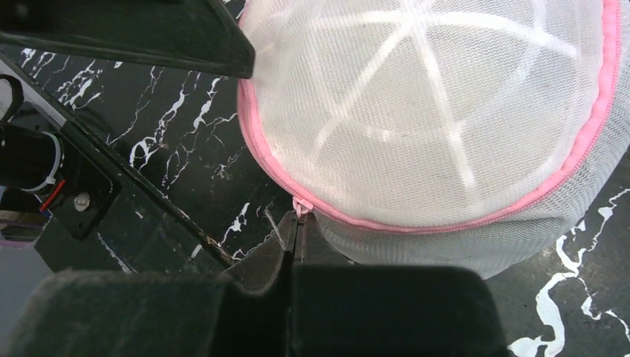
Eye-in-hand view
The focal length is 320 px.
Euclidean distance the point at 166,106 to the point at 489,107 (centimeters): 29.8
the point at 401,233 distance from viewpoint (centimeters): 13.0
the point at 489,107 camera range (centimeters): 11.2
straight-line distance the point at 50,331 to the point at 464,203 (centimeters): 12.0
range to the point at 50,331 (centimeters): 3.0
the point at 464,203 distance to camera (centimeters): 11.9
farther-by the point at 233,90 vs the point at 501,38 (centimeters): 18.8
